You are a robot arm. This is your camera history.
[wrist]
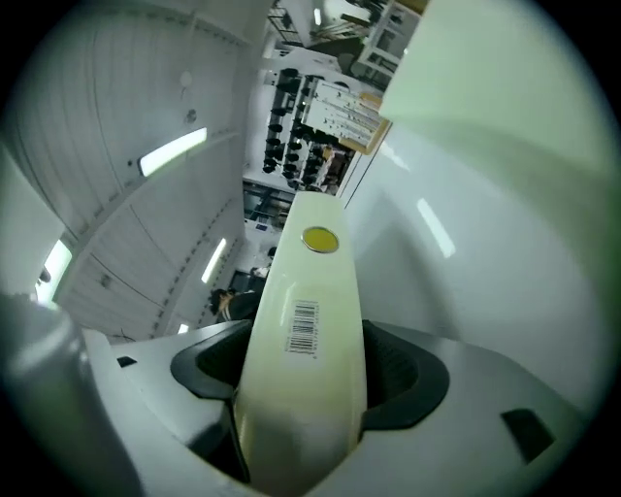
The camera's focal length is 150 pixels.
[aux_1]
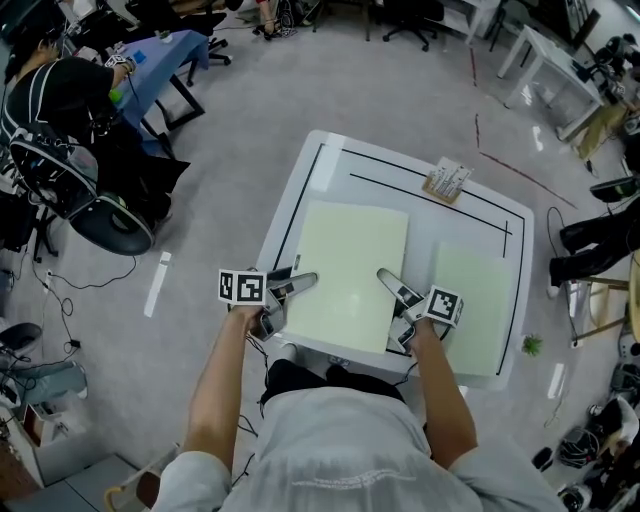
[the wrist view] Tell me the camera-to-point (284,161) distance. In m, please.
2.61 m
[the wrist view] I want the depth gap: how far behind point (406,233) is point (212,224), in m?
3.14 m
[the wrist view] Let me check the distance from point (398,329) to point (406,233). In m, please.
0.09 m
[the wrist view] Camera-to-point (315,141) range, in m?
2.02 m
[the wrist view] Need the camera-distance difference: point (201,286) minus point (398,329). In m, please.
3.27 m
